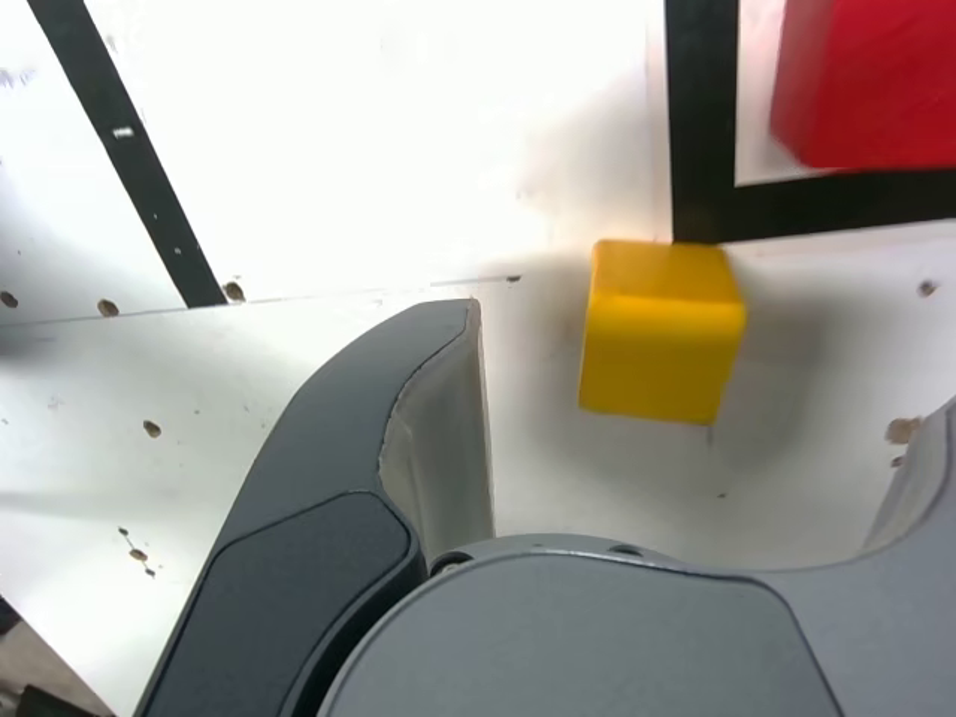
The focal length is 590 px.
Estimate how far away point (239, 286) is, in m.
0.226
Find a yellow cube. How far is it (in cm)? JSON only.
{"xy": [660, 330], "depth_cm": 14.9}
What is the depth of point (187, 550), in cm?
33.7
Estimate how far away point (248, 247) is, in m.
0.216
